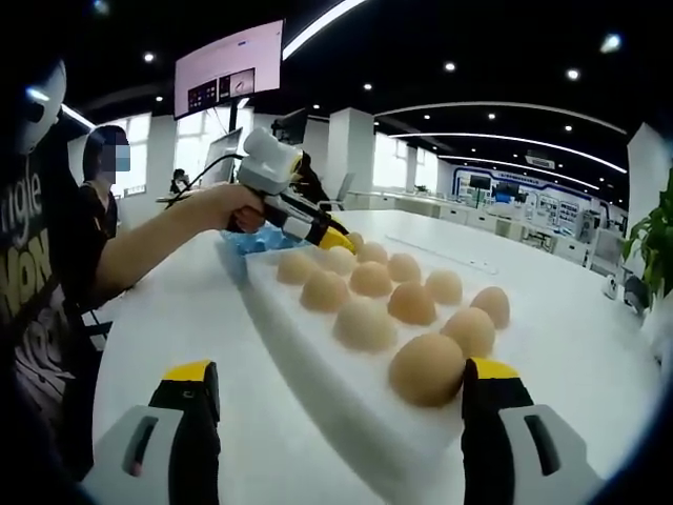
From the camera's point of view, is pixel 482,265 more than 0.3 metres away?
yes

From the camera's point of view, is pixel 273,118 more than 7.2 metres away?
no

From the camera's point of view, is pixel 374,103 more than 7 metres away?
no

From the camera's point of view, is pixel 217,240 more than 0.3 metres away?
yes

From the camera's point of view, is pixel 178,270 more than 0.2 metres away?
yes

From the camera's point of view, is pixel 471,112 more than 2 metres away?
yes

